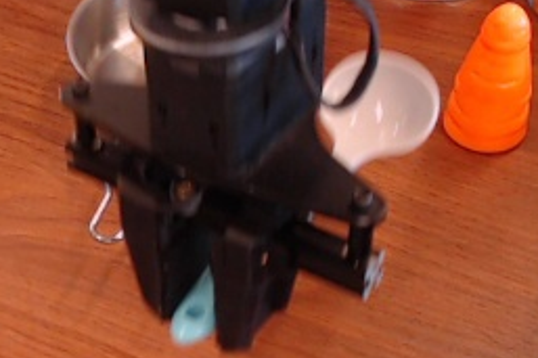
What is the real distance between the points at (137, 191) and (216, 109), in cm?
4.6
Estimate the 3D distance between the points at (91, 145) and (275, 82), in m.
0.068
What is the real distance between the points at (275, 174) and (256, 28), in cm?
4.5
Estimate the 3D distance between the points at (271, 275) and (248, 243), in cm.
1.3
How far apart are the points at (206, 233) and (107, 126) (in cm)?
5.5
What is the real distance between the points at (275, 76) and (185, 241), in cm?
7.1
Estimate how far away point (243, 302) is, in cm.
35.3
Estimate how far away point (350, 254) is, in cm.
33.2
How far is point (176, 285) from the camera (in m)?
0.385
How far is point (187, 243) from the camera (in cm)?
38.1
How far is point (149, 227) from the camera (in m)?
0.358
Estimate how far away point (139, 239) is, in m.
0.365
